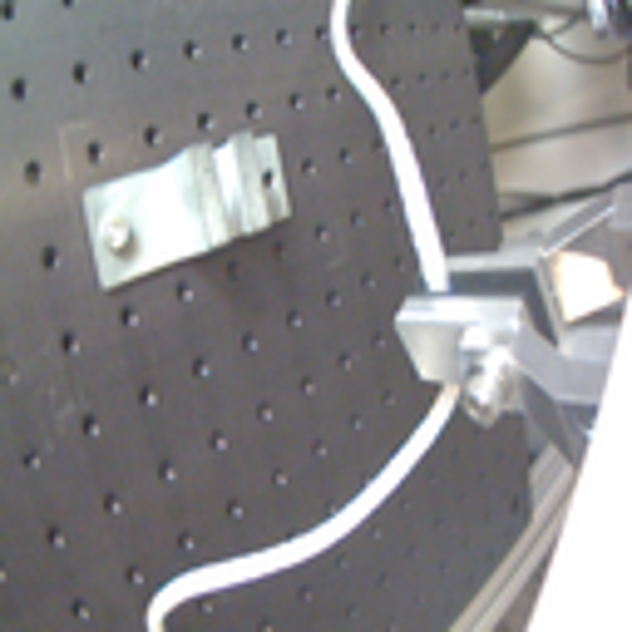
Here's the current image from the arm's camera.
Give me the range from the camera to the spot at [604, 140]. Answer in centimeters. 87.1 cm
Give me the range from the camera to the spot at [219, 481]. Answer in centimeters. 21.6 cm
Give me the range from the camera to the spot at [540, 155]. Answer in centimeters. 98.2 cm
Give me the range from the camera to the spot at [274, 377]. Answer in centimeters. 23.3 cm
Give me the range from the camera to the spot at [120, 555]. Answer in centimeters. 18.9 cm
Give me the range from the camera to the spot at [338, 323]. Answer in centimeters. 25.5 cm
